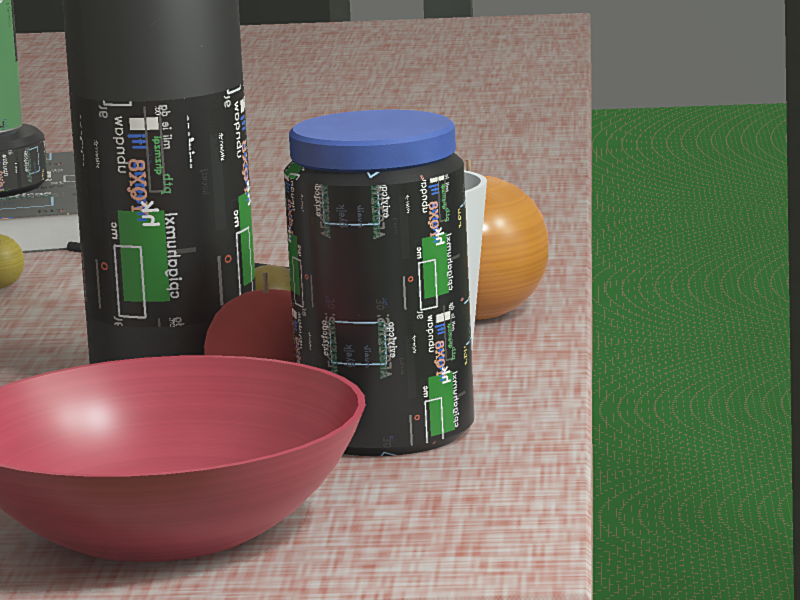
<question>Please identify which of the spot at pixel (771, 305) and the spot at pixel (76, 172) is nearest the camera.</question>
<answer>Between the spot at pixel (76, 172) and the spot at pixel (771, 305), the nearer to the camera turns out to be the spot at pixel (76, 172).</answer>
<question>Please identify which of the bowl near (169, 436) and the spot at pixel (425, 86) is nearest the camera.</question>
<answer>Between the spot at pixel (425, 86) and the bowl near (169, 436), the nearer to the camera turns out to be the bowl near (169, 436).</answer>
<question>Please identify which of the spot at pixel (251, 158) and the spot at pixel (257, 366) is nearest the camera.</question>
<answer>Between the spot at pixel (257, 366) and the spot at pixel (251, 158), the nearer to the camera turns out to be the spot at pixel (257, 366).</answer>
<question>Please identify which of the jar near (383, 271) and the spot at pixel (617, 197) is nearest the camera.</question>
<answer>Between the spot at pixel (617, 197) and the jar near (383, 271), the nearer to the camera turns out to be the jar near (383, 271).</answer>
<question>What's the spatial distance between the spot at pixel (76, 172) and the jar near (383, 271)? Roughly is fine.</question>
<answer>The segment joining the spot at pixel (76, 172) and the jar near (383, 271) has a length of 0.2 m.</answer>
